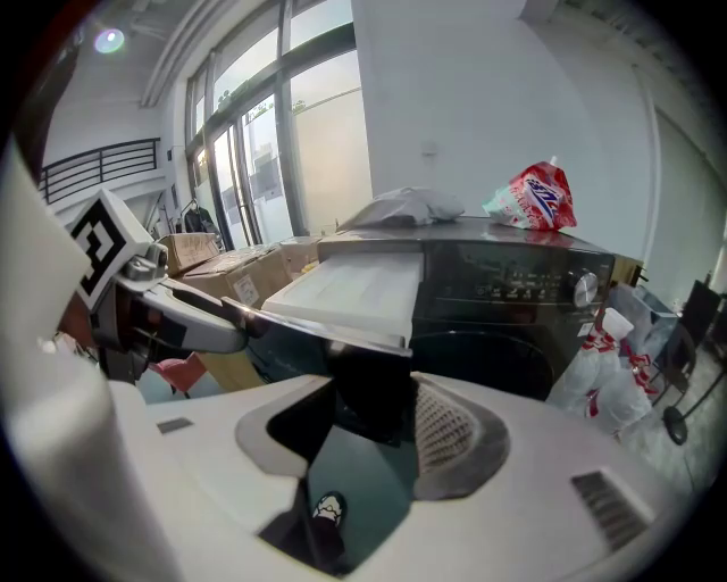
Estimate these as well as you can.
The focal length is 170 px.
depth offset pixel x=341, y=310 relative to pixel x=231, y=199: -167.2 centimetres
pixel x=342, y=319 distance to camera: 14.1 centimetres
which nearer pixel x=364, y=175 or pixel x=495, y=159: Pixel x=495, y=159
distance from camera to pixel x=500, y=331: 23.8 centimetres
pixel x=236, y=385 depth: 65.3 centimetres
